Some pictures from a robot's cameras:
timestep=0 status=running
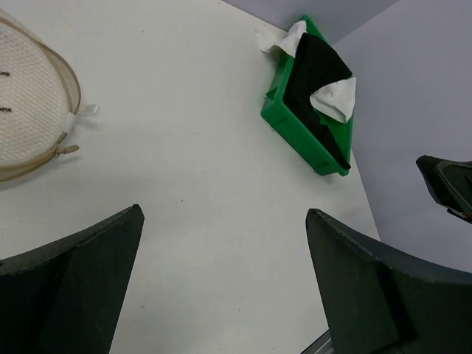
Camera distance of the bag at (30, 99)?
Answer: 283 mm.
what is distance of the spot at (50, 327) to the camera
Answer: 77 mm.
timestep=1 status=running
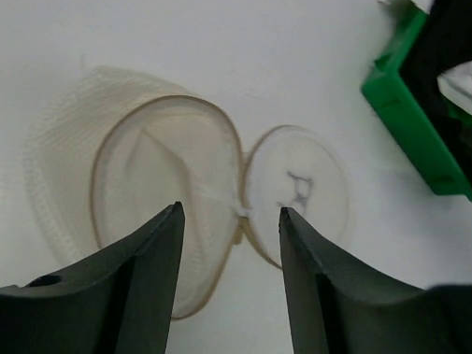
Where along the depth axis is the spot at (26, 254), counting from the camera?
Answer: 256 mm.
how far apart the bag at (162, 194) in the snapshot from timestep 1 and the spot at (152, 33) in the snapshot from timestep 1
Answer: 149 mm.
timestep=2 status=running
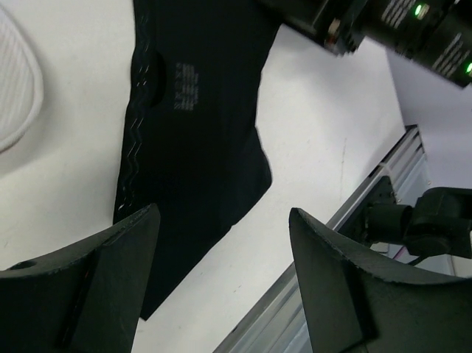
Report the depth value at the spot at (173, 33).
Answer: 260 mm.
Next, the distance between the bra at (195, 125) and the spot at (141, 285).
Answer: 180 mm.
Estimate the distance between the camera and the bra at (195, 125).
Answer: 275 mm.
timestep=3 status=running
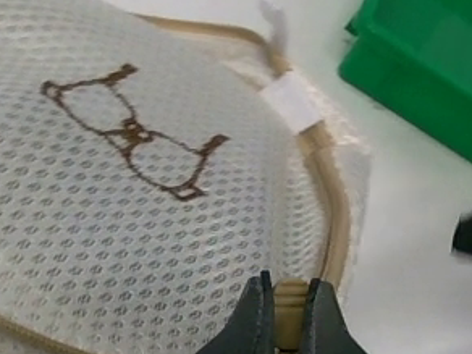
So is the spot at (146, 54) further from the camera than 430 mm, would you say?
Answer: No.
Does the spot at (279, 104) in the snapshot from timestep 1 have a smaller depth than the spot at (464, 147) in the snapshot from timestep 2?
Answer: Yes.
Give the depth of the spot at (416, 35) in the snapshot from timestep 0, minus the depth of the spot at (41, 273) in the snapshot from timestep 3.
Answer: 596 mm.
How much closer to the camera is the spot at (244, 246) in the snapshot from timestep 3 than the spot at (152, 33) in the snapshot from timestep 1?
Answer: 171 mm.
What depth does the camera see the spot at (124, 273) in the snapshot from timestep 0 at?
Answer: 126 mm.
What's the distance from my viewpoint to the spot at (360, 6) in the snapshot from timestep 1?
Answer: 529 mm.
